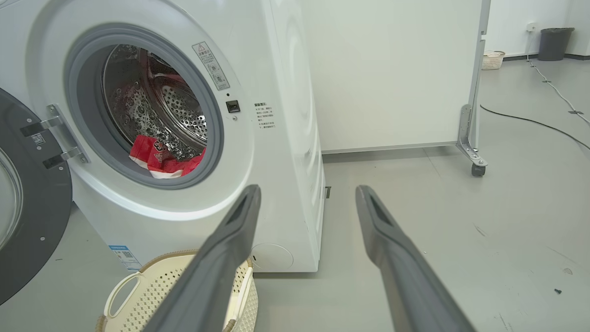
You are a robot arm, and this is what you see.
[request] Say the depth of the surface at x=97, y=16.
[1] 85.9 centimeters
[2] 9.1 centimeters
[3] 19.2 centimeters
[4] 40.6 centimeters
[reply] 4
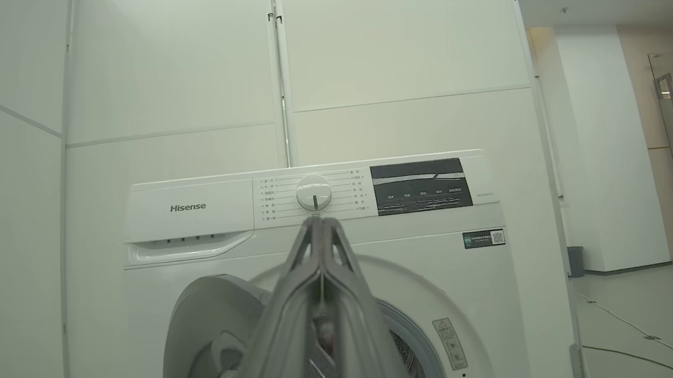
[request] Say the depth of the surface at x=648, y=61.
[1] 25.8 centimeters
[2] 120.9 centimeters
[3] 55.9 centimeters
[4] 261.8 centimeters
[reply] 4
